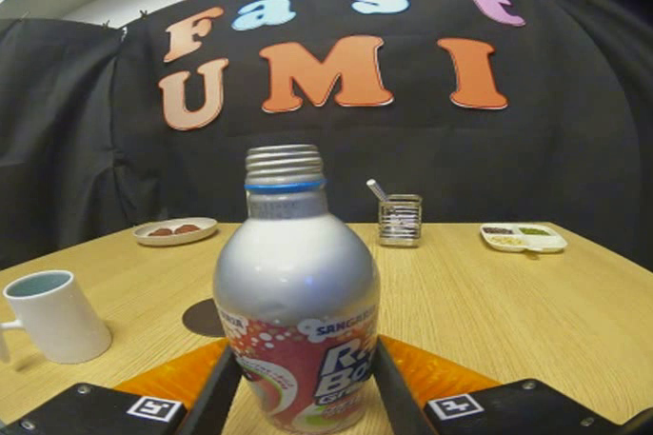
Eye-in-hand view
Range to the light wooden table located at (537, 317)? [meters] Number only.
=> 0.259
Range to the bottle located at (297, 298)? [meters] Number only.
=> 0.098
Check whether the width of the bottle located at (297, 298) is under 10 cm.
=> yes
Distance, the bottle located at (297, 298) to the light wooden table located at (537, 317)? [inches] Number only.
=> 12.7
